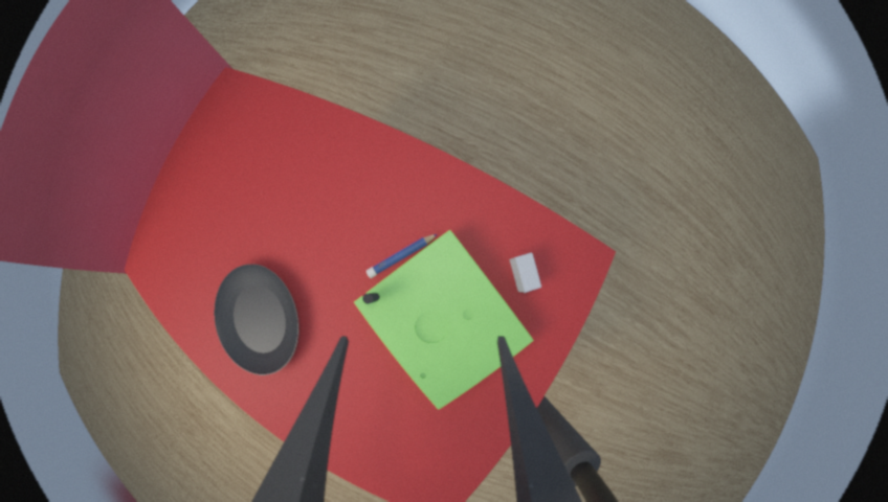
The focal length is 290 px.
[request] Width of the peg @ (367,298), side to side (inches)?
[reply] 0.6
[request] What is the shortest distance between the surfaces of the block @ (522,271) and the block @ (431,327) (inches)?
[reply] 1.3
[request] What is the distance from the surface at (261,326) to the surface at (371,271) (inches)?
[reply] 9.4
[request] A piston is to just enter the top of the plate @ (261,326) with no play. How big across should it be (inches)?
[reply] 7.7
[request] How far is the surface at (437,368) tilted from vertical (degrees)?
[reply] 90
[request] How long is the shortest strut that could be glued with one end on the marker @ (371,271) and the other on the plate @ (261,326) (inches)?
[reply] 5.2
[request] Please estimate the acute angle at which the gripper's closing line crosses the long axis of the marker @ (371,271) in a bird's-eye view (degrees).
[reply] 30
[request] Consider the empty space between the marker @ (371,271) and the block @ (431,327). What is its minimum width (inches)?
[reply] 0.2
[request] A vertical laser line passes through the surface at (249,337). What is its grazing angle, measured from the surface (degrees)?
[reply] 90
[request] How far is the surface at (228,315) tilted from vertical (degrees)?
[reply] 66
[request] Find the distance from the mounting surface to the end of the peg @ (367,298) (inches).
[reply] 1.7
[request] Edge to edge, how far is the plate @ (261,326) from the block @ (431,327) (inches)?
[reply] 4.2
